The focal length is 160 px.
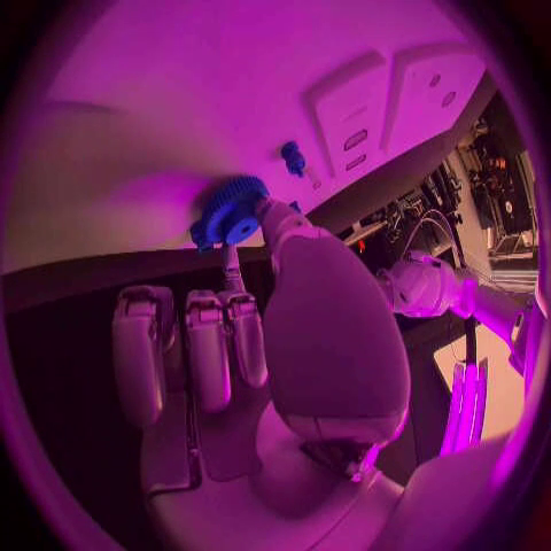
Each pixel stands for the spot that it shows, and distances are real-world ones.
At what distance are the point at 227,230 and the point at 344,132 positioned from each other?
0.384ft

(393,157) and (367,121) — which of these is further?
(393,157)

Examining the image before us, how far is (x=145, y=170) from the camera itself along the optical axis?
0.063 meters

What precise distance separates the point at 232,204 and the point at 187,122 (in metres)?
0.062

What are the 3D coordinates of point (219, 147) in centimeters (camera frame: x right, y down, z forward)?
(-3.0, -6.1, 7.9)

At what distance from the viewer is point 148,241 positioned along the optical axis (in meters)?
0.117

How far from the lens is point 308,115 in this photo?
3.08 inches

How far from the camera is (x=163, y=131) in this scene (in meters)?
0.053

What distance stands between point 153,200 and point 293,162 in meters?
0.101

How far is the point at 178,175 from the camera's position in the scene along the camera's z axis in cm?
8.0

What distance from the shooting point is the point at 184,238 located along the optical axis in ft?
0.479

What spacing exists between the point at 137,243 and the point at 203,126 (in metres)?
0.104

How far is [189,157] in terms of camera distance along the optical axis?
7.5 cm

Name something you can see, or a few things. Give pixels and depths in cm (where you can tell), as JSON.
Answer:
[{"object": "board", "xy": [207, 82]}, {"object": "small blue peg", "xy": [294, 155], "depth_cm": 10.0}, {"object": "gear", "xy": [233, 212], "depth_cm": 12.0}]

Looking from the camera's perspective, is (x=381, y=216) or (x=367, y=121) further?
(x=381, y=216)

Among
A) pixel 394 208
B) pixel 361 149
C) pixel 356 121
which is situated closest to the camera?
pixel 356 121

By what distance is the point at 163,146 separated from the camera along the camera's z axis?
5.9 cm

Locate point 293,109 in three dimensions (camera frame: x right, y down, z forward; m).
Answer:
(0.014, -0.079, 0.072)
